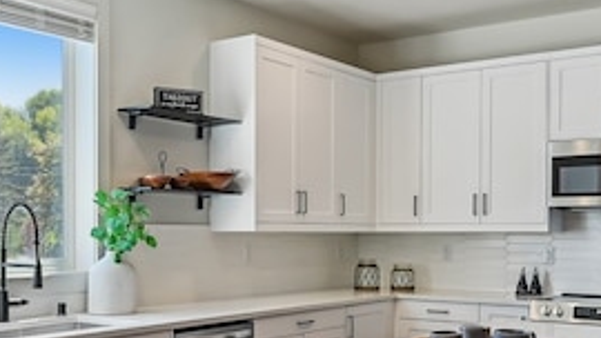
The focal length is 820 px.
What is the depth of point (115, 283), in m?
3.781
